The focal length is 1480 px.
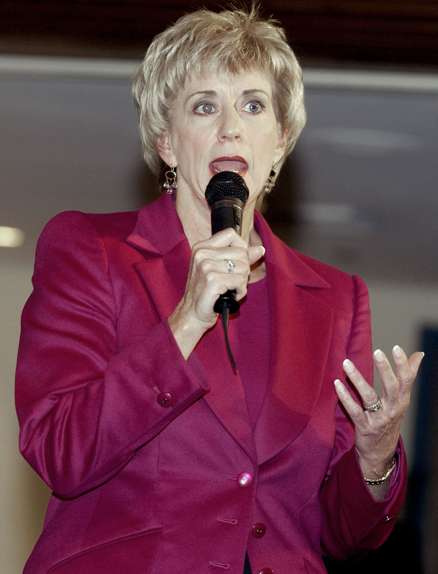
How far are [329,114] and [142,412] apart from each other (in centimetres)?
363

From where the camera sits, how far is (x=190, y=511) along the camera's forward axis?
306cm

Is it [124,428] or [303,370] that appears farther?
[303,370]

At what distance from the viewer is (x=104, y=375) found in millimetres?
2992

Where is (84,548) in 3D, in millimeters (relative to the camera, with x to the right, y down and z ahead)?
(-272, 527, 2979)

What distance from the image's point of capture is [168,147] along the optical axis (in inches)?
159

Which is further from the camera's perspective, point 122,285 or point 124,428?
point 122,285

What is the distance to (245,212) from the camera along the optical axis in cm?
393

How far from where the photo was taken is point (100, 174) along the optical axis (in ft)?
20.5

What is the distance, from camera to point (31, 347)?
3.18 metres

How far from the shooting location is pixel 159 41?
3990mm

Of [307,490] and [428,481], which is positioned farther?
[428,481]

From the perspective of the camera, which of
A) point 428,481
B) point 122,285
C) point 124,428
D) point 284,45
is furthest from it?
point 428,481

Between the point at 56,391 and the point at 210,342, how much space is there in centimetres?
50

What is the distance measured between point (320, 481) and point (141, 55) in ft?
10.0

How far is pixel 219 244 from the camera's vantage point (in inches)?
105

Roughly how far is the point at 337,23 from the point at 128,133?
1.06 metres

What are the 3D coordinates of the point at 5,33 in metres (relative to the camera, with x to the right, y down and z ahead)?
(-0.86, -1.02, 5.95)

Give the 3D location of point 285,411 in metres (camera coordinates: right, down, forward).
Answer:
(0.15, 0.28, 3.33)

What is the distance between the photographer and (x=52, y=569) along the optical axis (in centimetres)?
298

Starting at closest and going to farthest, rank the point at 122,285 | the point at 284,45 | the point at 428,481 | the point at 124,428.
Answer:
1. the point at 124,428
2. the point at 122,285
3. the point at 284,45
4. the point at 428,481

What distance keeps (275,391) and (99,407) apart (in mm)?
596

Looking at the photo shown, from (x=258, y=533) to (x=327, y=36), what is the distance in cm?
320
